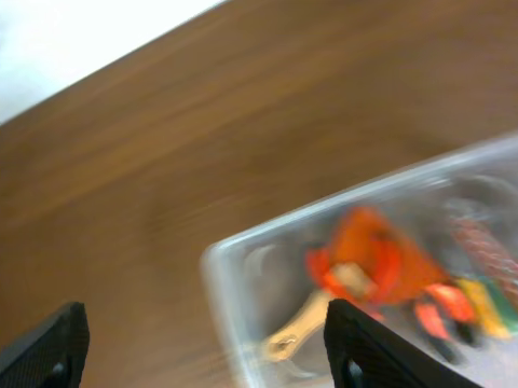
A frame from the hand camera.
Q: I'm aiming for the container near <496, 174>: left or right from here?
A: right
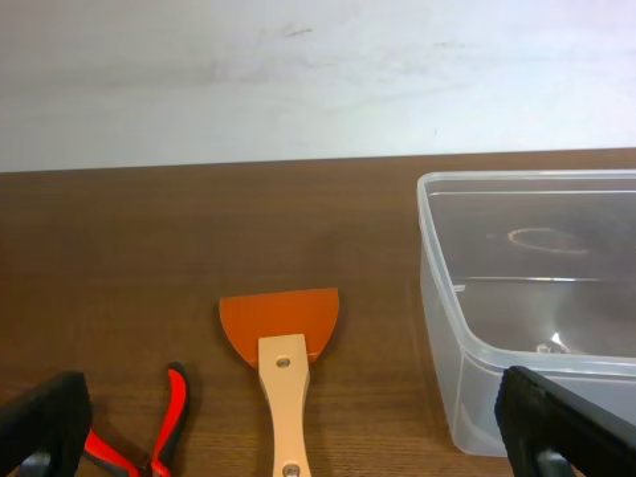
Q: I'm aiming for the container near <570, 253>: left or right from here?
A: right
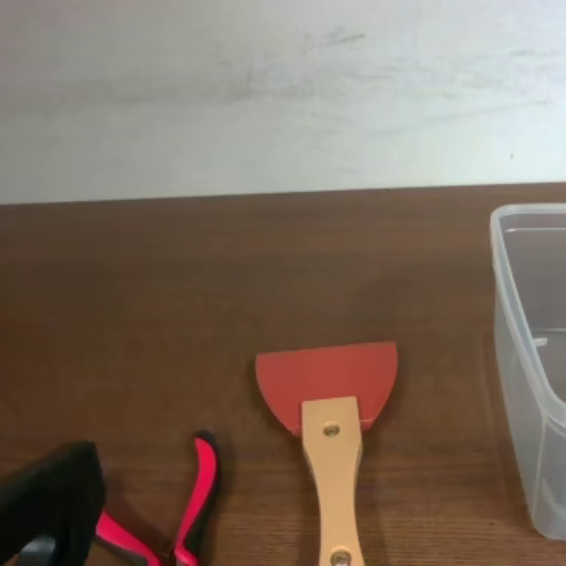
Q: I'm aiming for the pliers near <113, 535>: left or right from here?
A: left
